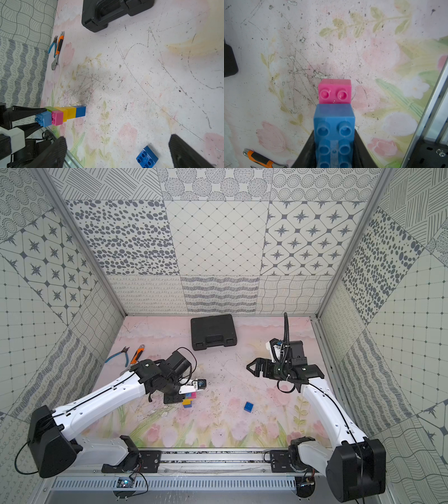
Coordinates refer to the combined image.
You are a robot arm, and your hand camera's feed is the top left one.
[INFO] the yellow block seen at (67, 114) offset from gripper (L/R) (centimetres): left 15
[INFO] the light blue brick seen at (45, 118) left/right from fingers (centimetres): left 19
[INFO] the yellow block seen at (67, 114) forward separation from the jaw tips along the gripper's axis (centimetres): 18
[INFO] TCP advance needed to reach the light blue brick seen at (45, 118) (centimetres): 15
